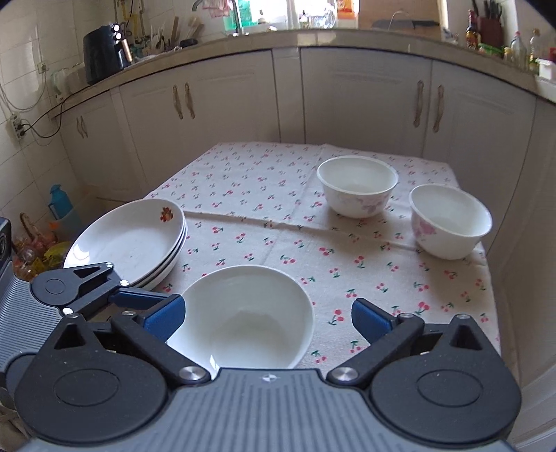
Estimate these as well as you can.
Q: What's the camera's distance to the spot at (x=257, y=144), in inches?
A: About 22.7 in from the camera.
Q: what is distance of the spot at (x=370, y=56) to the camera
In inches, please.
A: That's 21.0 in.
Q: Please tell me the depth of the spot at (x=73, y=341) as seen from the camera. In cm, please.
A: Roughly 6.6 cm.
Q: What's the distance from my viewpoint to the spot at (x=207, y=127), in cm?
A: Maybe 88.0 cm.
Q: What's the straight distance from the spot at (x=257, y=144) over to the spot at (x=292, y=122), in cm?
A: About 25.6 cm, straight-line.
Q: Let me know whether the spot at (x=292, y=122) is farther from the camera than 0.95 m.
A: no
